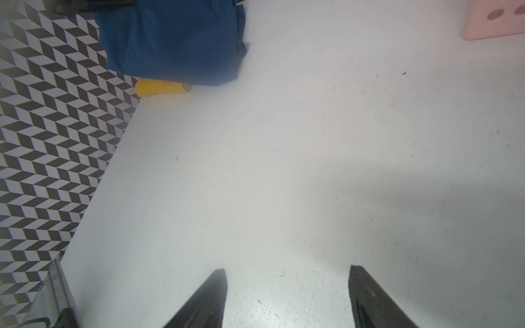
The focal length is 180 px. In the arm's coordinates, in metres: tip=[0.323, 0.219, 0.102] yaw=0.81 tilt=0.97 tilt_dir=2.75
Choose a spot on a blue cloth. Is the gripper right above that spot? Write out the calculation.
Blue cloth: pixel (168, 40)
Where the gripper would land: (319, 266)
Error right in the image: about -0.179 m
Error up in the image: about 0.289 m
Image right, in the arm's axes = (cos(yaw), sin(yaw)) = (cos(0.81), sin(0.81)) = (0.689, 0.724)
Image up, in the arm's axes = (-sin(yaw), cos(yaw)) = (-0.724, 0.689)
Move = error right * image right + error up * image up = -0.179 * (0.689, 0.724) + 0.289 * (-0.724, 0.689) = (-0.333, 0.070) m
Goal = tip + move = (0.323, 0.219) + (-0.333, 0.070) = (-0.010, 0.289) m
Distance to move = sqrt((-0.333)^2 + 0.070^2) = 0.340 m
Lined up (within 0.02 m)? 0.340 >= 0.02, so no
